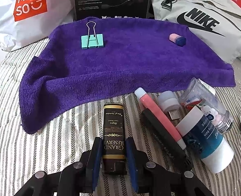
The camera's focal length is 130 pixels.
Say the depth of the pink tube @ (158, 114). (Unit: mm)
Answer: 131
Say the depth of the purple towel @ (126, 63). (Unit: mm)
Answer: 196
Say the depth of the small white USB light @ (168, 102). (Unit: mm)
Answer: 136
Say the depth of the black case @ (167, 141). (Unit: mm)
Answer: 110
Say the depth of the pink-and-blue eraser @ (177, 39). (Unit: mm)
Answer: 247
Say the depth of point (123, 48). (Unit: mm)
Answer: 224
